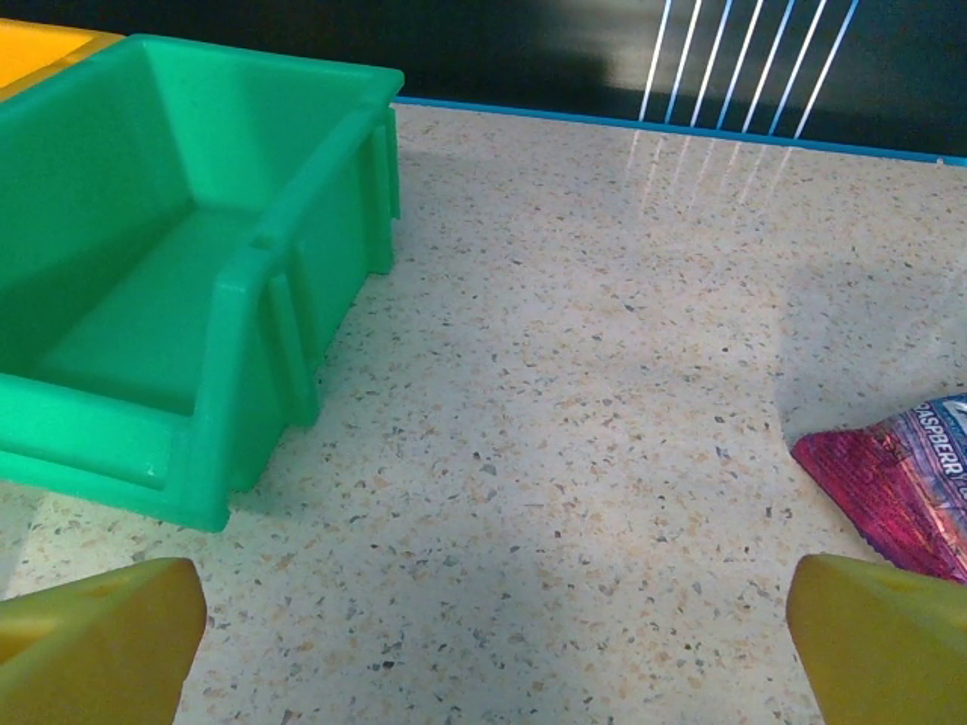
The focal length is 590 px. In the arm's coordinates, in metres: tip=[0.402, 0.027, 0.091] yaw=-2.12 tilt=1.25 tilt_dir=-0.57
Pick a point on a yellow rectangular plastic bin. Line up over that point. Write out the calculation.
Yellow rectangular plastic bin: pixel (35, 52)
Going straight down, the gripper lands: below the picture
Gap right in the picture ≈ -0.201 m
Gap up in the picture ≈ 0.242 m
Picture right, in the arm's axes = (cos(yaw), sin(yaw)) = (cos(-2.12), sin(-2.12)) = (-0.522, -0.853)
Picture up, in the arm's axes = (-sin(yaw), cos(yaw)) = (0.853, -0.522)
Move = gap right × picture right + gap up × picture up = -0.201 × (-0.522, -0.853) + 0.242 × (0.853, -0.522) = (0.311, 0.045) m
Target = tip + move = (0.402, 0.027) + (0.311, 0.045) = (0.713, 0.072) m
Length of the move = √(0.311² + 0.045²) = 0.314 m
Lined up already (within 0.02 m)? 0.314 ≥ 0.02, so no
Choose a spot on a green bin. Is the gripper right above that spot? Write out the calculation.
Green bin: pixel (200, 195)
Going straight down, the gripper lands: below the picture
Gap right in the picture ≈ -0.139 m
Gap up in the picture ≈ 0.226 m
Picture right, in the arm's axes = (cos(yaw), sin(yaw)) = (cos(-2.12), sin(-2.12)) = (-0.522, -0.853)
Picture up, in the arm's axes = (-sin(yaw), cos(yaw)) = (0.853, -0.522)
Move = gap right × picture right + gap up × picture up = -0.139 × (-0.522, -0.853) + 0.226 × (0.853, -0.522) = (0.265, 0.001) m
Target = tip + move = (0.402, 0.027) + (0.265, 0.001) = (0.667, 0.028) m
Length of the move = √(0.265² + 0.001²) = 0.265 m
Lined up (within 0.02 m)? 0.265 ≥ 0.02, so no
